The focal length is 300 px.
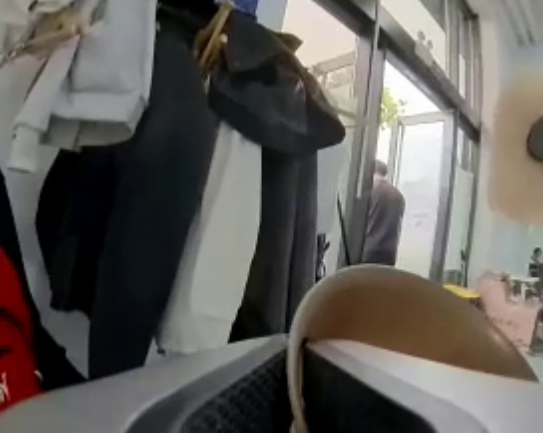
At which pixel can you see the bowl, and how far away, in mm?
(404, 316), 134 mm

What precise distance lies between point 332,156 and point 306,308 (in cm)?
90.0

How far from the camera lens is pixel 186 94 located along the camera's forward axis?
547mm

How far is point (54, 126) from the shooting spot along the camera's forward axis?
1.562 ft

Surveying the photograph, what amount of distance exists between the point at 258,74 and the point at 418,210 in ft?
10.780

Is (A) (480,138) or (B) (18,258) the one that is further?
(A) (480,138)

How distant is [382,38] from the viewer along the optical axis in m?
2.111

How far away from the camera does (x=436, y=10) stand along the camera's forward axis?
303.9 centimetres

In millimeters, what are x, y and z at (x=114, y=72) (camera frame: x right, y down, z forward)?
(-294, -261, 489)

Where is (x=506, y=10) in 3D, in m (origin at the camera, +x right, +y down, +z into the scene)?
(3.919, -3.398, 3.513)

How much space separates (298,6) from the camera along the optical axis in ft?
5.758

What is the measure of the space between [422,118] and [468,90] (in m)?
1.184

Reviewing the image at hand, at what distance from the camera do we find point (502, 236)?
3.513 m

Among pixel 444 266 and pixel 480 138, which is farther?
pixel 480 138

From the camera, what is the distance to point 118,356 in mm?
527

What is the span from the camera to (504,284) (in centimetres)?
298.2

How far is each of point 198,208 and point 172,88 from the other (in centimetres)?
24.3

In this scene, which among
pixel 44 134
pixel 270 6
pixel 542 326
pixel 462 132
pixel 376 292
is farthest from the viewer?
pixel 462 132
